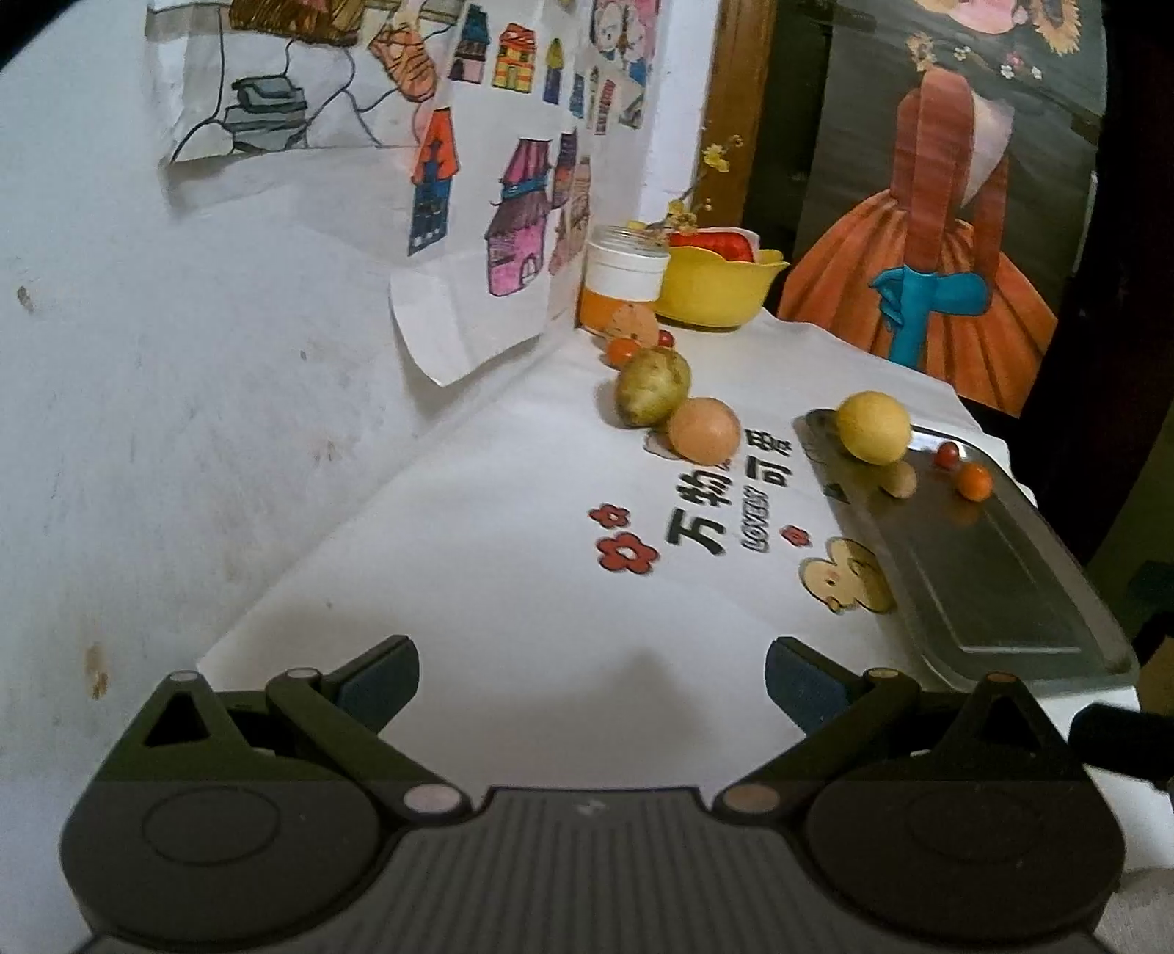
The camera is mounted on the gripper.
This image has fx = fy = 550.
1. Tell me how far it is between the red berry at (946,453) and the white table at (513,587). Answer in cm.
~39.1cm
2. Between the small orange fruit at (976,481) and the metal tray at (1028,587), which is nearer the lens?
the metal tray
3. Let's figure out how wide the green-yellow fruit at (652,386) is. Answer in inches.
~2.1in
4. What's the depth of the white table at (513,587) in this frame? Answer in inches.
~9.4in
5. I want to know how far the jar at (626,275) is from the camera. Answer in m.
~0.498m
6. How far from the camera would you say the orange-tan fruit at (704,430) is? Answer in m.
~0.339m
